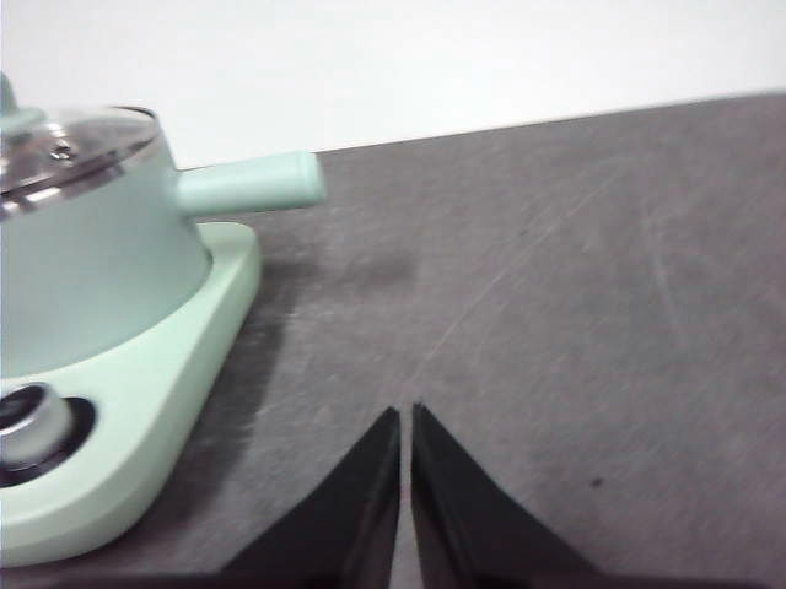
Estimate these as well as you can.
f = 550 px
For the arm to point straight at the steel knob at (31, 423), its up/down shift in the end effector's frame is 58 mm down.
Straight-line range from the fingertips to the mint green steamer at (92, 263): 215 mm.
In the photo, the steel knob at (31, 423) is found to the left of the gripper.
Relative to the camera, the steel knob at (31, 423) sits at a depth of 223 mm.
